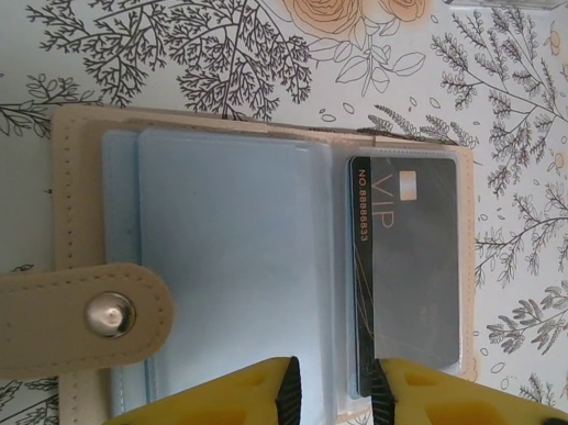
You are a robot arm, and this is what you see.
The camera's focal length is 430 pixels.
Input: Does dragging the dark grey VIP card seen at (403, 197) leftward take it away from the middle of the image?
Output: no
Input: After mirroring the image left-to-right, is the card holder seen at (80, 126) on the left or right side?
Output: right
